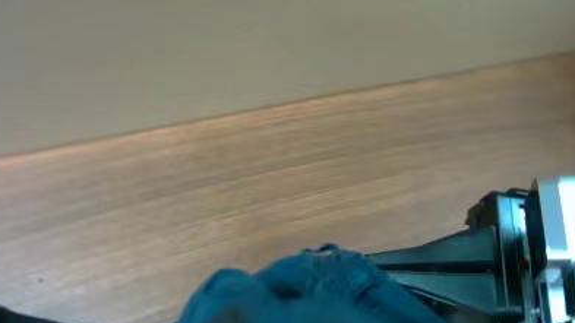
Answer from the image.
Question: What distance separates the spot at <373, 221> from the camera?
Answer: 0.548 m

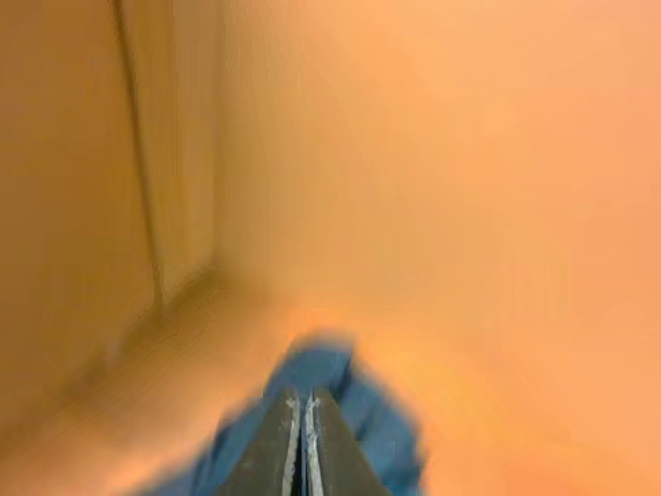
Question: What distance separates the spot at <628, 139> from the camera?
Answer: 0.341 m

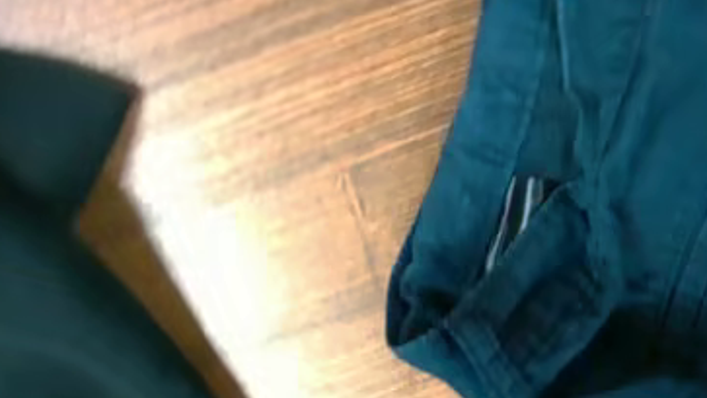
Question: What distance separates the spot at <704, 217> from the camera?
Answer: 0.202 m

